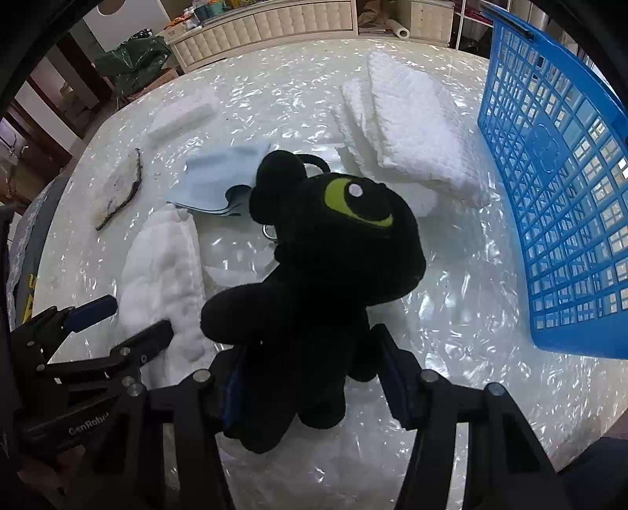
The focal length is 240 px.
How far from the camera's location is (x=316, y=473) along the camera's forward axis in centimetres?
16.3

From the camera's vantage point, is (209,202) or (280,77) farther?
(280,77)

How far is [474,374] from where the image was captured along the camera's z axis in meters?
0.176

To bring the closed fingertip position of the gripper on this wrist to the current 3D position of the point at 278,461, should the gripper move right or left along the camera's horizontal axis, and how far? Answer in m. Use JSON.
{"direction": "left", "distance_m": 0.035}

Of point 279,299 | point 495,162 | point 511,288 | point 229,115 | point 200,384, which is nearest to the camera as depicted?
point 200,384

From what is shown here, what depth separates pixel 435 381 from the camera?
0.236 feet

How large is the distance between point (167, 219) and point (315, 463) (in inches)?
11.63

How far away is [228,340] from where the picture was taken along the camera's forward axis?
0.087 m

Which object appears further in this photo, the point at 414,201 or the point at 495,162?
the point at 495,162

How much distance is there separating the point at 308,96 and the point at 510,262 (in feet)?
1.187

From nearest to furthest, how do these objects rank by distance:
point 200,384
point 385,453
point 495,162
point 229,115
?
point 200,384 < point 385,453 < point 495,162 < point 229,115

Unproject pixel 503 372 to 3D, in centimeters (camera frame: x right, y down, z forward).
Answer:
(19.1, 10.7, 17.0)

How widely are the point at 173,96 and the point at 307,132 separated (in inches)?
15.94

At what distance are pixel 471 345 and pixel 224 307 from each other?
0.217 m

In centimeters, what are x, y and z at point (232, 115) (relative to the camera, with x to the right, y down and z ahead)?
(-13.2, -24.4, 31.3)

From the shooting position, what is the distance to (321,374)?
10.3 centimetres

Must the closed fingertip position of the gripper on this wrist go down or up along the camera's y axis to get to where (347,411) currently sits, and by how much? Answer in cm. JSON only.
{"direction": "down", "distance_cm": 8.7}

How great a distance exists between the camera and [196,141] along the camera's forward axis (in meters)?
0.303

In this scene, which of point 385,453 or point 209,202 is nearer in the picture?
point 385,453

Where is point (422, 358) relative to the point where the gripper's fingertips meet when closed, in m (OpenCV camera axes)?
(0.096, 0.045, 0.060)

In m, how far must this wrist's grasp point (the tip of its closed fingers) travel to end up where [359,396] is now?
0.098

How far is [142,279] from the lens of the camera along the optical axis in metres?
0.207

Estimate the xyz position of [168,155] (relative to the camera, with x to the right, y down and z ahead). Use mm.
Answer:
(-234, -179, 302)

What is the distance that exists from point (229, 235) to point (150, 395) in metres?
0.201

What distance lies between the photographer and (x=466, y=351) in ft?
0.604

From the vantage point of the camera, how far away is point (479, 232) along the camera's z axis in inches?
8.46

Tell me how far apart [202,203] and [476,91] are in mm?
514
